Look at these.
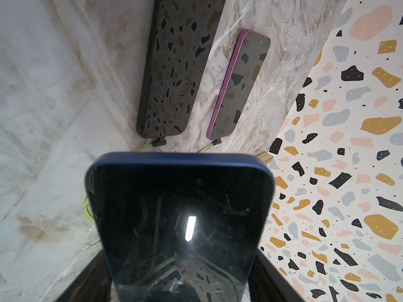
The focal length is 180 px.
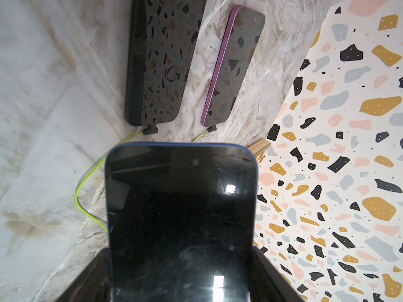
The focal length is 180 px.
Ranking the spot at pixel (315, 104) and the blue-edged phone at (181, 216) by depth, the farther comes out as the spot at pixel (315, 104).
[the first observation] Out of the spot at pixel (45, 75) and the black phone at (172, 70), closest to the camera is the spot at pixel (45, 75).
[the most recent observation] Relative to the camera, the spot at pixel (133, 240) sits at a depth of 7.2cm.
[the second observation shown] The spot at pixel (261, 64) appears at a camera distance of 32.8cm.
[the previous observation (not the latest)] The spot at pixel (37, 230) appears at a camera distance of 15.7cm.
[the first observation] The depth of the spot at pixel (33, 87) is 10.8cm.
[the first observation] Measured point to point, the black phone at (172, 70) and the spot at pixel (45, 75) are 10.4cm apart.
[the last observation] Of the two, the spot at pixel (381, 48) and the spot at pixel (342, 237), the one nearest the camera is the spot at pixel (381, 48).
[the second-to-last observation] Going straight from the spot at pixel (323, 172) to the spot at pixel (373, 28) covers 33.8cm.
